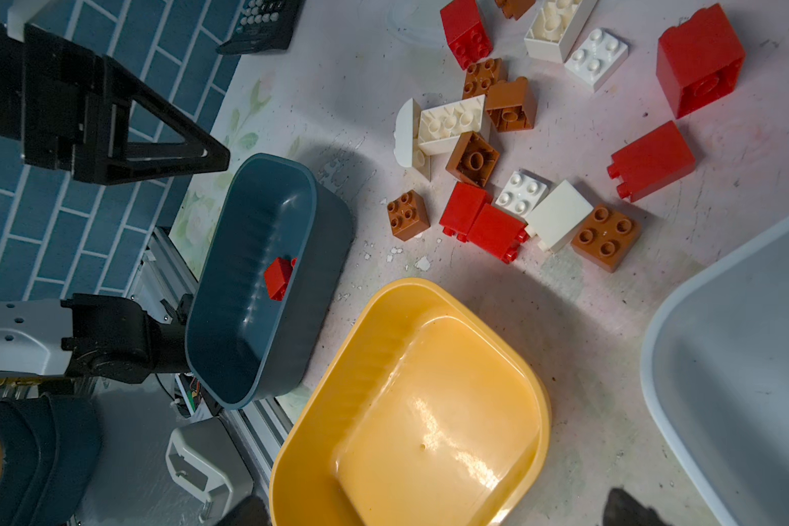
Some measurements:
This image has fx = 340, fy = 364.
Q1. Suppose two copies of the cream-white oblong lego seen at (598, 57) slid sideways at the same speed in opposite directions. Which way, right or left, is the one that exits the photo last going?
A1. left

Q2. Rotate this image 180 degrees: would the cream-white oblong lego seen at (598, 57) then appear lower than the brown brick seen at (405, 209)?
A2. yes

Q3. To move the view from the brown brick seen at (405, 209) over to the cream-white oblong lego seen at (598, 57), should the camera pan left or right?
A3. right

